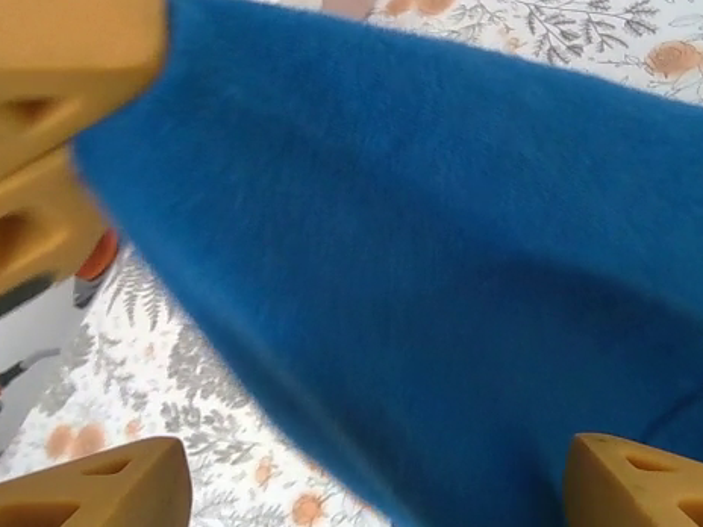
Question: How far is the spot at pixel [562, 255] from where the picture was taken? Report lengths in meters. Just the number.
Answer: 0.087

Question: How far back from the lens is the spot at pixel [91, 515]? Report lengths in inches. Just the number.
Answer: 2.7

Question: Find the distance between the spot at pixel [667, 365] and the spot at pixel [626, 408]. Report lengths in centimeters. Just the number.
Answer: 1.0

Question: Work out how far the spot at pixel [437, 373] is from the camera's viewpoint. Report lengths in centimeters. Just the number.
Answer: 8.7

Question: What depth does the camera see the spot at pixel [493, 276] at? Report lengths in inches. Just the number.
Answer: 3.4

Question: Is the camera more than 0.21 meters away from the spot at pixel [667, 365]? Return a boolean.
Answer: False

